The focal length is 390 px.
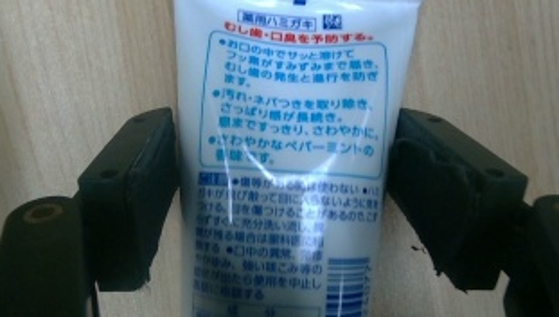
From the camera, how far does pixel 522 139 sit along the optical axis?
4.45 inches

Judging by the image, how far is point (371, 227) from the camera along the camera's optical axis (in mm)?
87

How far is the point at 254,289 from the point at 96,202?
0.037 meters

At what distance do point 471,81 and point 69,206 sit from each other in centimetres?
10.4

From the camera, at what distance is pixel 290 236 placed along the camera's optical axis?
0.271ft

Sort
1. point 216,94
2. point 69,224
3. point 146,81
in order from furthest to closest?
point 146,81 > point 216,94 > point 69,224

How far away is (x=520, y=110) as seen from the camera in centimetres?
11.2

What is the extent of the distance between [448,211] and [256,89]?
0.045 metres

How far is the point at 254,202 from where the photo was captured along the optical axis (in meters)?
0.082

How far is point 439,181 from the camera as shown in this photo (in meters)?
0.079

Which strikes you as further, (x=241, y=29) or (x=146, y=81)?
(x=146, y=81)

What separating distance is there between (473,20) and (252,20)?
65 mm

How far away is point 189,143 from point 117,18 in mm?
45

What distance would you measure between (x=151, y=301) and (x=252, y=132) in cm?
6.2

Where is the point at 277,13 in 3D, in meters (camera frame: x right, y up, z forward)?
(0.000, 0.031, 0.082)

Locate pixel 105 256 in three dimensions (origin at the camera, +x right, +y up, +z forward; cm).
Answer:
(-3.2, -1.8, 7.1)

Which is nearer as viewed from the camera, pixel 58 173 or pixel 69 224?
pixel 69 224

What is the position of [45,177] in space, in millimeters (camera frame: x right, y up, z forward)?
(-64, -5, 103)

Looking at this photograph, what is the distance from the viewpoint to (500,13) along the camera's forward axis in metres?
0.109

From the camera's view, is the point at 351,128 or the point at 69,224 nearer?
the point at 69,224

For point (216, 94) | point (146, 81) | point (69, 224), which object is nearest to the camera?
point (69, 224)

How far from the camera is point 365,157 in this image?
0.086 metres

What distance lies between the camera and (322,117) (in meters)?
0.084
